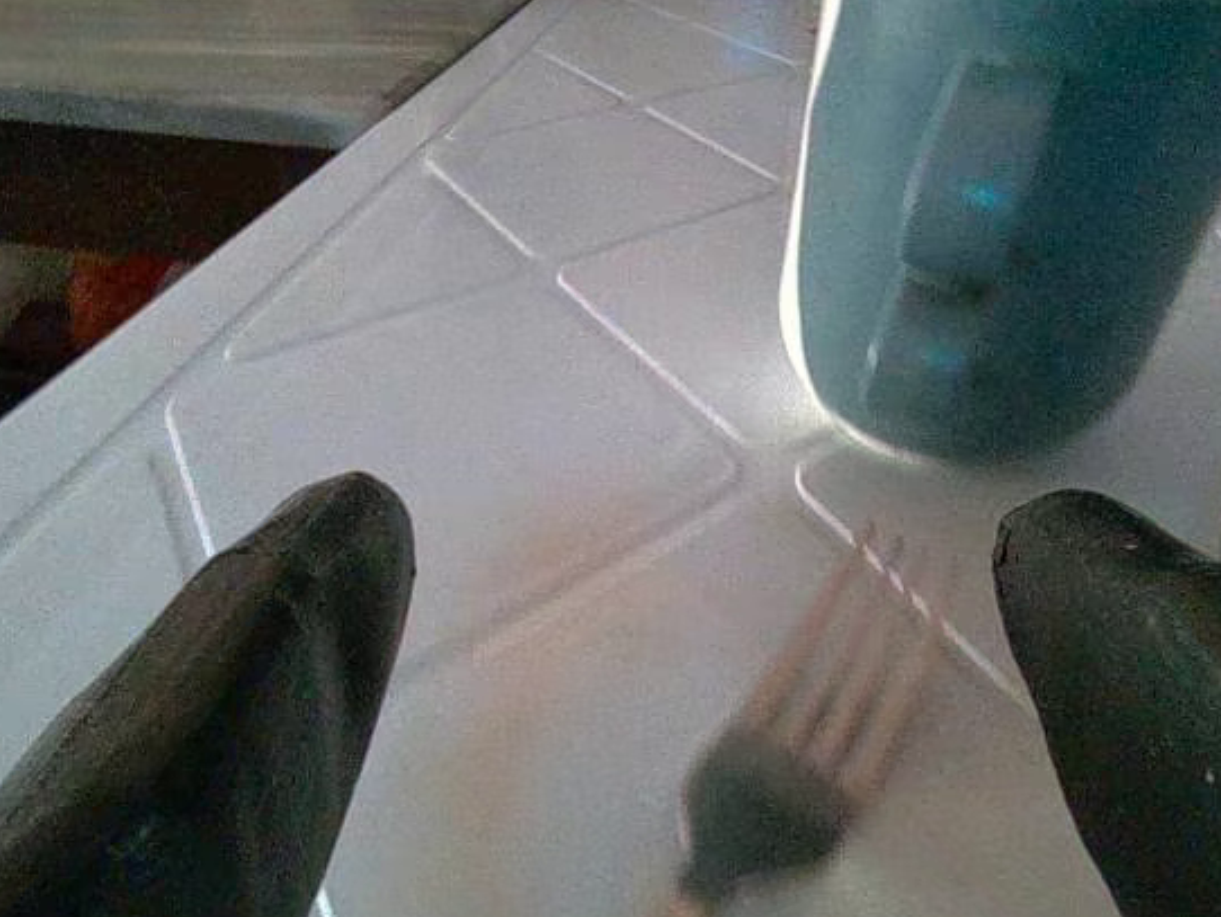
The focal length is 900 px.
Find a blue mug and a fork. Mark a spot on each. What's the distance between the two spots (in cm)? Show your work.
Blue mug: at (1017, 190), depth ≈ 13.7 cm
Fork: at (782, 764), depth ≈ 12.8 cm
Difference in the image plane ≈ 9.3 cm
Depth difference = 13.7 - 12.8 = 0.9 cm
Straight-line distance = √(difference in the image plane² + depth difference²) = √(9.3² + 0.9²) = 9.3 cm
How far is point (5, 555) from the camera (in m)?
0.16
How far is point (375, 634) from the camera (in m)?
0.09
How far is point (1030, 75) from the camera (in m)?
0.13
